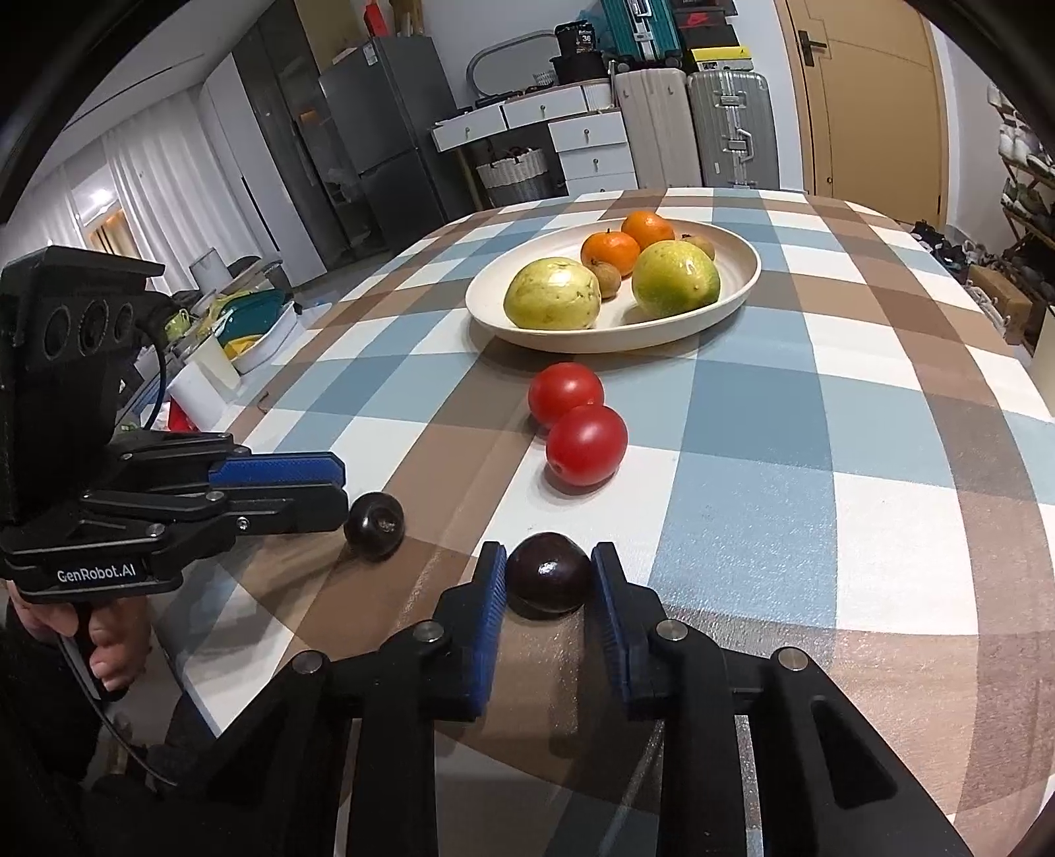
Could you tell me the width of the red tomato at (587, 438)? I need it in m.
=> 0.031 meters
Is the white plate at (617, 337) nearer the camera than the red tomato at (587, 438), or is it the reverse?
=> the red tomato
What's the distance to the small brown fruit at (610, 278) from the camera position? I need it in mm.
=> 235 millimeters
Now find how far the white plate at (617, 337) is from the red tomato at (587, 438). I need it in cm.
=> 6.8 centimeters
